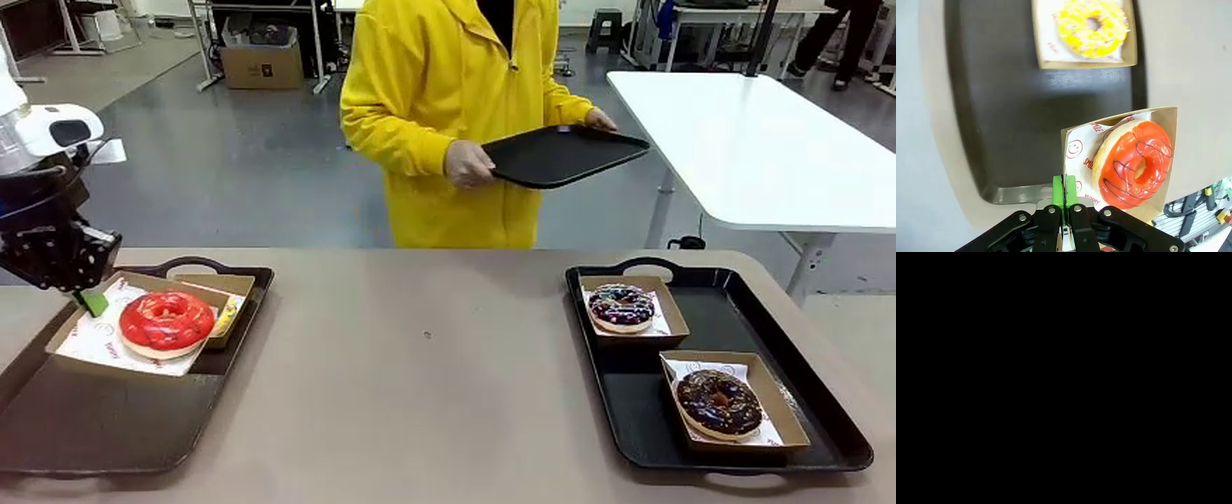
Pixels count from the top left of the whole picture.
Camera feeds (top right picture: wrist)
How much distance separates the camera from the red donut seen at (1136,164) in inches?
6.1 in
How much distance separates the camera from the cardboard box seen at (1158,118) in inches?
6.9 in
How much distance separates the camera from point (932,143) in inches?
11.1 in
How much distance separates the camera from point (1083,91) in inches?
11.0 in
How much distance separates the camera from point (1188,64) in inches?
11.3 in
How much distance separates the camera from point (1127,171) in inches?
6.0 in
